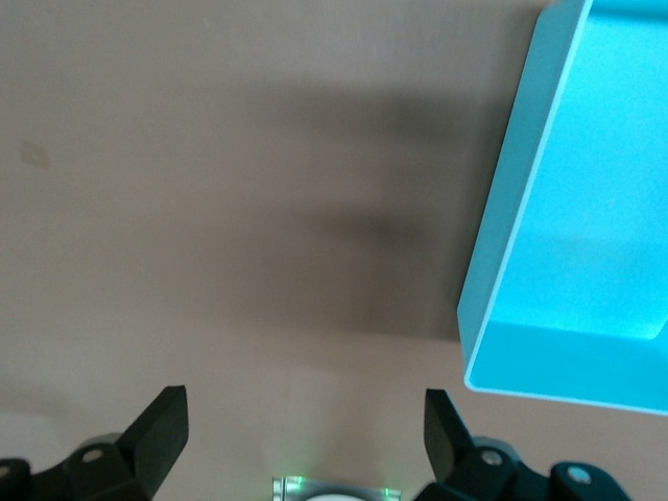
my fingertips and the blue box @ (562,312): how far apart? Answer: 14.8 inches.
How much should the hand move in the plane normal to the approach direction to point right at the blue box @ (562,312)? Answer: Right: 10.2 inches; down: 1.5 inches.
